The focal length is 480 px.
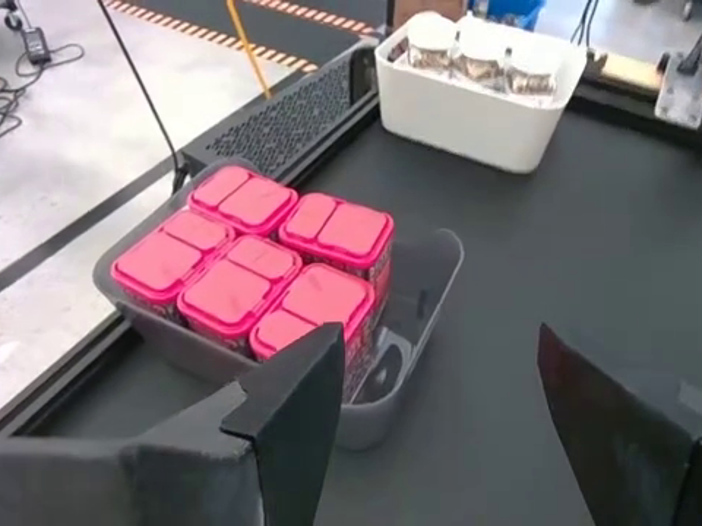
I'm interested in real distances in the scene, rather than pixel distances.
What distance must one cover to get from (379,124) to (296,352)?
1.571 ft

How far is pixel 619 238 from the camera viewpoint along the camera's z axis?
41.0 cm

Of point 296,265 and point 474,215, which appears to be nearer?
point 296,265

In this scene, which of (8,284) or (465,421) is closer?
(465,421)

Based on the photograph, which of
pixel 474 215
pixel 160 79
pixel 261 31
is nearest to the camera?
pixel 474 215

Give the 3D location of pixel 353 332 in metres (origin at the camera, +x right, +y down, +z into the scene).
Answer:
(0.002, 0.037, 0.256)

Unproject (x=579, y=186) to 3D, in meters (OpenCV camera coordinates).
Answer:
(0.232, -0.078, 0.460)

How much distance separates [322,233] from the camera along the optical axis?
298 millimetres

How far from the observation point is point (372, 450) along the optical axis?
296 millimetres

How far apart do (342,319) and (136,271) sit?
0.402ft

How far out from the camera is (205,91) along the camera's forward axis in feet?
7.448

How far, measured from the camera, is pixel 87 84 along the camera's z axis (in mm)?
2296

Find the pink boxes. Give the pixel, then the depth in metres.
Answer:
[265,263], 0.283 metres

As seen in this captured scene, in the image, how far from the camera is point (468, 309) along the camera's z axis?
365mm

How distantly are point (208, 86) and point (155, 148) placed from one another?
20.17 inches

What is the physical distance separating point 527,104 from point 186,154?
73.7 cm

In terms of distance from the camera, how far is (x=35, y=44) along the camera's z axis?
8.090 feet

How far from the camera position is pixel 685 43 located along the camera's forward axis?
2.644 meters
